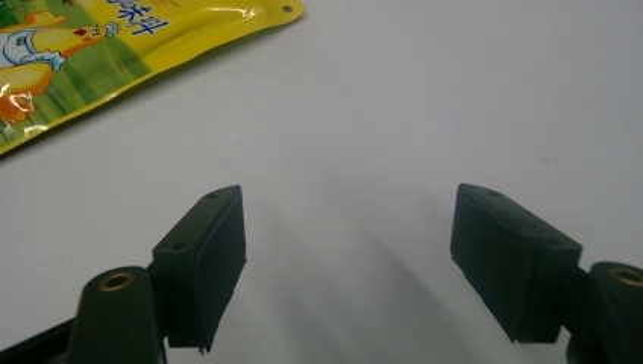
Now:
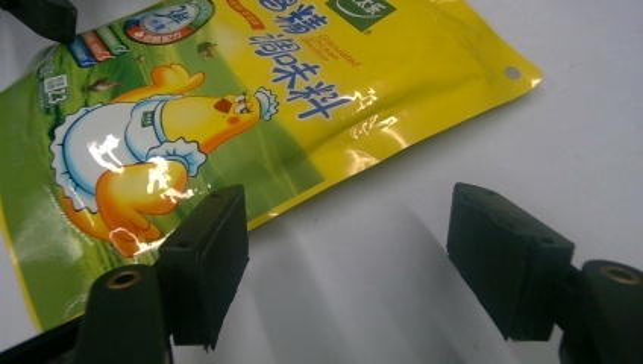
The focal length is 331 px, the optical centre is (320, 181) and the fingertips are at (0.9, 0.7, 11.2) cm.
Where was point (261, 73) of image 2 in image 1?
[110, 13]
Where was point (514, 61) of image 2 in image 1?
[290, 2]
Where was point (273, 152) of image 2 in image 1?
[115, 55]
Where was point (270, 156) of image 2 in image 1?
[113, 58]
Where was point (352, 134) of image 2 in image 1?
[172, 45]
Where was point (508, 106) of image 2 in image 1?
[281, 28]
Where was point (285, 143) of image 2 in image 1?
[123, 49]
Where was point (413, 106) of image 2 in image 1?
[214, 27]
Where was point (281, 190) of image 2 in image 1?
[122, 79]
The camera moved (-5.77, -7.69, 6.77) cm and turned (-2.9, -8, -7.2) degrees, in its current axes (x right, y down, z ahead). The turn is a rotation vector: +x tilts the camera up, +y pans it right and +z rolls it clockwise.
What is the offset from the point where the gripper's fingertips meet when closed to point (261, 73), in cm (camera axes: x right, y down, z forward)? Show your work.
Same point in image 1: (110, 13)
Lens distortion: small
Without the rotation = (110, 13) rotated by (2.9, 8, 7.2) degrees = (187, -17)
Parallax in y = -17 - 73 = -90 px
Pixels from centre = -17 - 181 = -198 px
Depth = (focal length × move down - pixels from centre × move ahead) / parallax = (331 × (-7.69) - (-198) × 6.77) / (-90) = (-2545.39 - (-1340.46)) / (-90) = -1204.93 / (-90) = 13.4 cm
Right of the camera = (x - centre x) × depth / focal length = (261 - 320) × 13.4 / 331 = -2.4 cm
Down from the camera = (y - centre y) × depth / focal length = (73 - 181) × 13.4 / 331 = -4.4 cm
From the fingertips = (right, down, depth) - fingertips = (-2.4, -4.4, 13.4) - (0.9, 0.7, 11.2) = (-3.3, -5.1, 2.2) cm
Between the fingers? no
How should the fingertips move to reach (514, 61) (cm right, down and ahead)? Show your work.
Same point in image 1: (290, 2)
Lens distortion: small
Without the rotation = (290, 2) rotated by (2.9, 8, 7.2) degrees = (360, -20)
Parallax in x = 360 - 514 = -154 px
Pixels from centre = 360 - 320 = 40 px
Depth = (focal length × move right - pixels from centre × move ahead) / parallax = (331 × (-5.77) - 40 × 6.77) / (-154) = (-1909.87 - 270.8) / (-154) = -2180.67 / (-154) = 14.2 cm
Right of the camera = (x - centre x) × depth / focal length = (514 - 320) × 14.2 / 331 = 8.3 cm
Down from the camera = (y - centre y) × depth / focal length = (61 - 181) × 14.2 / 331 = -5.1 cm
From the fingertips = (right, down, depth) - fingertips = (8.3, -5.1, 14.2) - (0.9, 0.7, 11.2) = (7.4, -5.8, 3.0) cm
Between the fingers? no
